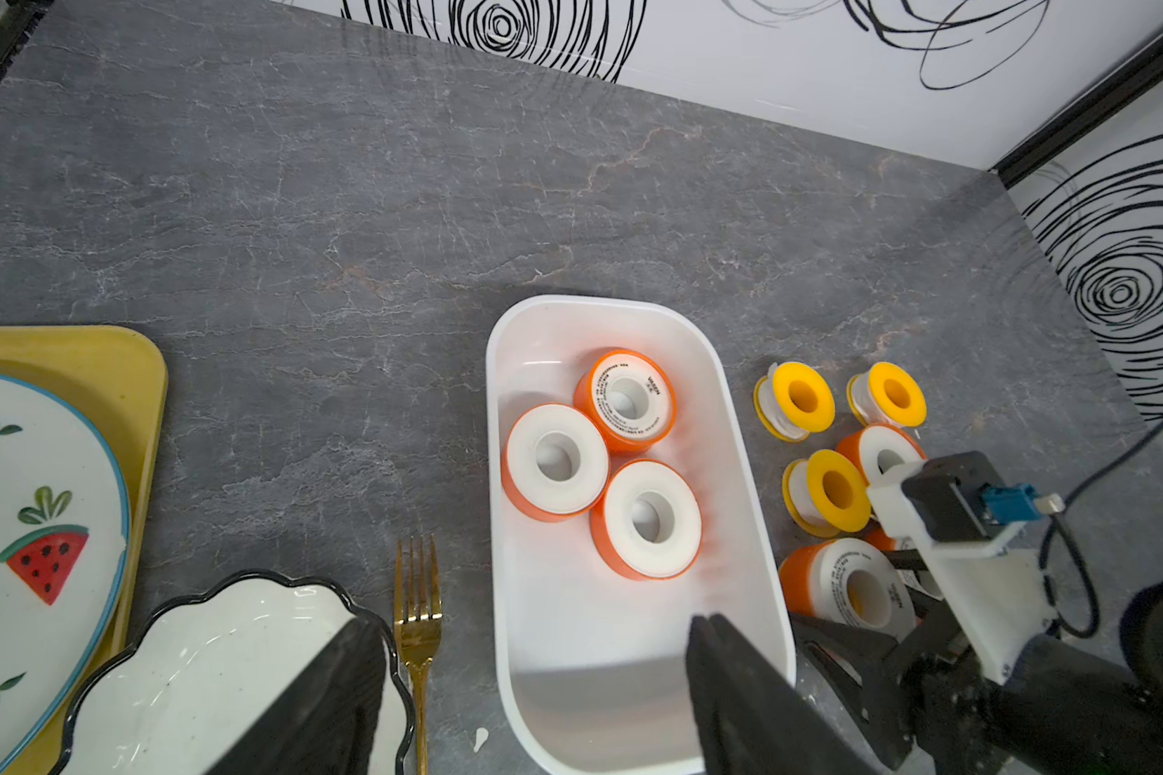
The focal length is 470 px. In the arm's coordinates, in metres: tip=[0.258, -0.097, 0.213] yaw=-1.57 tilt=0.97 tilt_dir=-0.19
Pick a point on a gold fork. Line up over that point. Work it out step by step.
Gold fork: pixel (419, 614)
Where the gripper would land: (442, 631)
Gap right in the picture: about -0.014 m
Gap up in the picture: about 0.008 m
Picture right, in the arm's axes = (cos(yaw), sin(yaw)) = (cos(-1.57), sin(-1.57)) = (0.001, -1.000)
Picture up, in the arm's axes = (-sin(yaw), cos(yaw)) = (1.000, 0.001)
Move = gap right * picture right + gap up * picture up = -0.014 * (0.001, -1.000) + 0.008 * (1.000, 0.001) = (0.008, 0.014) m
New position = tip + move = (0.258, -0.097) + (0.008, 0.014) = (0.266, -0.083) m
Distance to move = sqrt(0.008^2 + 0.014^2) = 0.016 m
Already lined up (within 0.02 m)? 0.016 < 0.02, so yes
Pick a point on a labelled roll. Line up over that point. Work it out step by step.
Labelled roll: pixel (648, 514)
Where the gripper would land: (442, 631)
Gap right in the picture: about 0.132 m
Gap up in the picture: about 0.065 m
Picture right, in the arm's axes = (cos(yaw), sin(yaw)) = (cos(-1.57), sin(-1.57)) = (0.001, -1.000)
Picture up, in the arm's axes = (-sin(yaw), cos(yaw)) = (1.000, 0.001)
Move = gap right * picture right + gap up * picture up = 0.132 * (0.001, -1.000) + 0.065 * (1.000, 0.001) = (0.065, -0.132) m
New position = tip + move = (0.258, -0.097) + (0.065, -0.132) = (0.323, -0.229) m
Distance to move = sqrt(0.065^2 + (-0.132)^2) = 0.147 m
Already lined up (within 0.02 m)? 0.147 >= 0.02, so no
